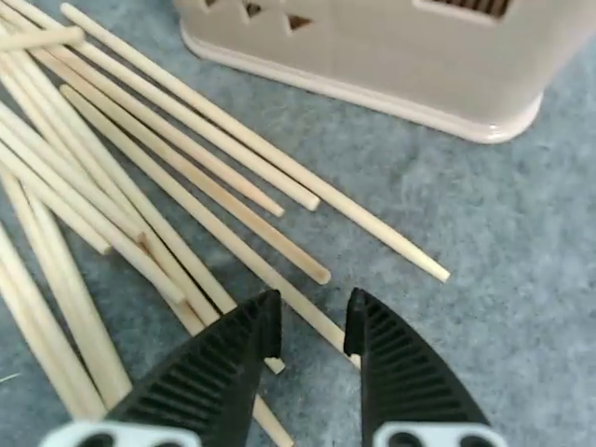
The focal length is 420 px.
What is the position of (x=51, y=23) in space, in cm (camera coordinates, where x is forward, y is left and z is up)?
(17.6, 10.8, 8.4)

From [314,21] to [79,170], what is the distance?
0.335ft

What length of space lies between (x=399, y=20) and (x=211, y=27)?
0.074 metres

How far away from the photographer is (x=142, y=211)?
0.153 m

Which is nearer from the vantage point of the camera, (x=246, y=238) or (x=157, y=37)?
(x=246, y=238)

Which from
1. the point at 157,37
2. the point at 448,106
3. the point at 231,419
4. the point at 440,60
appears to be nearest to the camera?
the point at 231,419

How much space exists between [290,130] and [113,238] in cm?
7.5

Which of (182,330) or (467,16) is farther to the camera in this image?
(182,330)

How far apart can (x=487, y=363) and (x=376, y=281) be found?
4.3cm

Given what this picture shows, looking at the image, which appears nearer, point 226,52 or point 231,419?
point 231,419

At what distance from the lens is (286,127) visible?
0.531 feet

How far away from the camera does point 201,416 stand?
0.264 feet

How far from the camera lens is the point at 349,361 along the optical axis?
0.139 metres

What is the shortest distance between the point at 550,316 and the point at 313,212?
0.281ft

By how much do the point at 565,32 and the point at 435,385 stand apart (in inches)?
3.41

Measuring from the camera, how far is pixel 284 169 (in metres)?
0.155

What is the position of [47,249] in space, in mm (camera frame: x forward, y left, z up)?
(155, 96, -9)

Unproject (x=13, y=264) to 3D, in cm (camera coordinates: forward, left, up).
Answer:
(15.3, 10.8, -1.5)

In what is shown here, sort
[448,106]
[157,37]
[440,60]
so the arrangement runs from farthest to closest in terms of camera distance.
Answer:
1. [157,37]
2. [448,106]
3. [440,60]

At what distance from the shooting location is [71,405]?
0.136 m

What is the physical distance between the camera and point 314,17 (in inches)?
4.99

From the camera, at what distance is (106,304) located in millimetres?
151

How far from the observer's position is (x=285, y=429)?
5.35 inches
